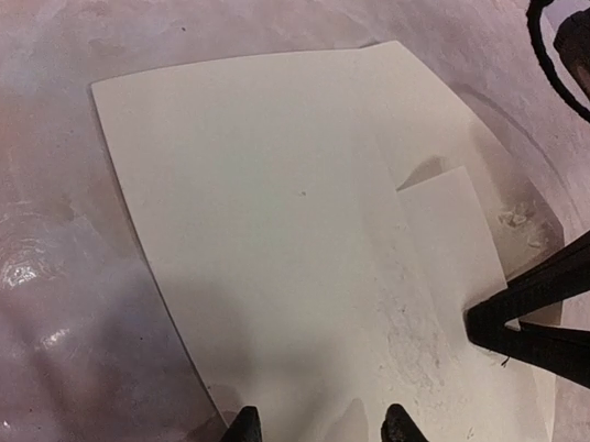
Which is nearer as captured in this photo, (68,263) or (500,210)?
(68,263)

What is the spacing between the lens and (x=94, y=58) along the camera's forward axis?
0.101 meters

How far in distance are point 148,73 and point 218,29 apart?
0.033 metres

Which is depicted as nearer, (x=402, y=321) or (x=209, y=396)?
(x=209, y=396)

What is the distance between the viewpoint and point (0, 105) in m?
0.085

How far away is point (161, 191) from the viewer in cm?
10.3

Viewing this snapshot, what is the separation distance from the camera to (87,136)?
9.6cm

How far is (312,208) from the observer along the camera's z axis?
0.125m

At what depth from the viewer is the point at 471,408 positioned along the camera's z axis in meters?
0.137

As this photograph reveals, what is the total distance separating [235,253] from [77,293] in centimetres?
4.5

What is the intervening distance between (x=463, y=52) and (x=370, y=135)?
12.0 centimetres

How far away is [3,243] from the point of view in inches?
3.10

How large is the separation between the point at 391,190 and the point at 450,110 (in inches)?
2.77

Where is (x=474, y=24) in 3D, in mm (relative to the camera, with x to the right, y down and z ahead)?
(126, -142, 233)

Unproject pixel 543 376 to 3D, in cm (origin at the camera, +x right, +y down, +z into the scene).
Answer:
(12.9, 8.1, 16.3)

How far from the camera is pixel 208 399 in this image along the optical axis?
0.094 meters

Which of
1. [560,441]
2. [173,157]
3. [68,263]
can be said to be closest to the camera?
[68,263]
